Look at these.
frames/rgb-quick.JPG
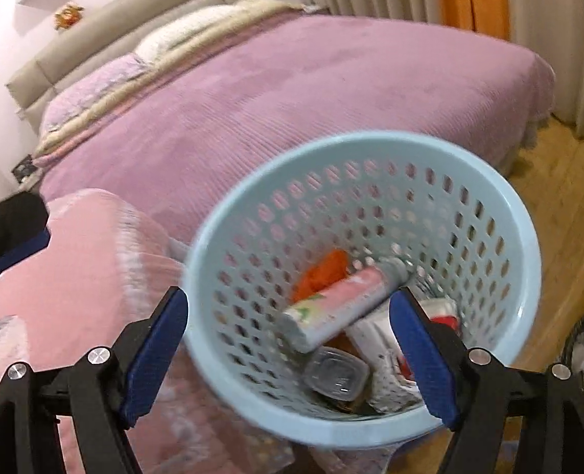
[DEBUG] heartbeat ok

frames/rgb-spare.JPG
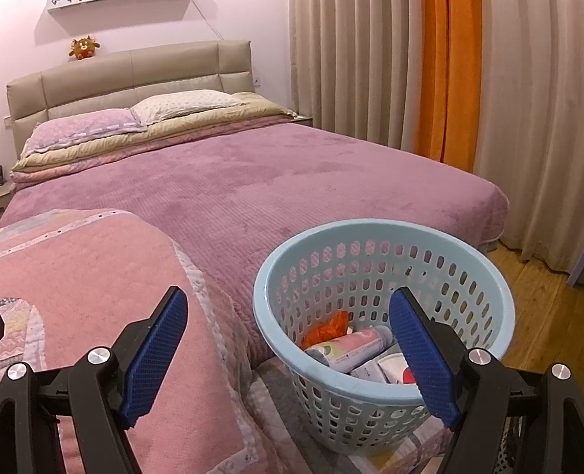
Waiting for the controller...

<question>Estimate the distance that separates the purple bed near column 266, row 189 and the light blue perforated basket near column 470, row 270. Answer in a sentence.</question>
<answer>I'd say 71.6 centimeters.</answer>
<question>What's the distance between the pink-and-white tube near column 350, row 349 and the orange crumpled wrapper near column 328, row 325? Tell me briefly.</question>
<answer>Roughly 6.8 centimeters.</answer>
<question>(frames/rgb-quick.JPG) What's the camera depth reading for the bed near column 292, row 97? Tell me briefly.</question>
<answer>Around 76.3 centimeters.</answer>
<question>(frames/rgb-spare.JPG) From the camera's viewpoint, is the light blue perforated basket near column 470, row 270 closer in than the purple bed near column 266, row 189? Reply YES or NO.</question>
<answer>YES.</answer>
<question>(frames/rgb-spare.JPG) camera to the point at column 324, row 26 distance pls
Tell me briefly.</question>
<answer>Depth: 197.2 centimeters.</answer>
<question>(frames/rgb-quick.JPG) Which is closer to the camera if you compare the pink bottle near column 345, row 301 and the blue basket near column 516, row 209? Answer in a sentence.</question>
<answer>The blue basket is in front.</answer>
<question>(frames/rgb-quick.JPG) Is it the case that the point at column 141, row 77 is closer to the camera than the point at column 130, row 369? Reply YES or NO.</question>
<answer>NO.</answer>
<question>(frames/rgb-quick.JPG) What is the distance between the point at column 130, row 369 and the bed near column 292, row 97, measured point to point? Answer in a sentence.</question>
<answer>I get 79.9 centimeters.</answer>
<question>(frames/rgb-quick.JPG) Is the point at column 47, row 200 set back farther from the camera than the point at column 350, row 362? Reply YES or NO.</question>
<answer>YES.</answer>
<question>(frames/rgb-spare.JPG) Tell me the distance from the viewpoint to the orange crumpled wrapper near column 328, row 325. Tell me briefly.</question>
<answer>Estimated at 43.0 centimeters.</answer>
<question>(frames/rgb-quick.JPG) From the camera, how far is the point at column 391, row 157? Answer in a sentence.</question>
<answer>The camera is 28.5 centimeters from the point at column 391, row 157.</answer>
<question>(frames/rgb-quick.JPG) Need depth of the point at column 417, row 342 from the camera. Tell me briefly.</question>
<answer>Somewhere near 9.4 centimeters.</answer>
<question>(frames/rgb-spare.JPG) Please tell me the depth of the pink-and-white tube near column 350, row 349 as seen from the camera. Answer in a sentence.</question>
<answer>That's 36.8 centimeters.</answer>
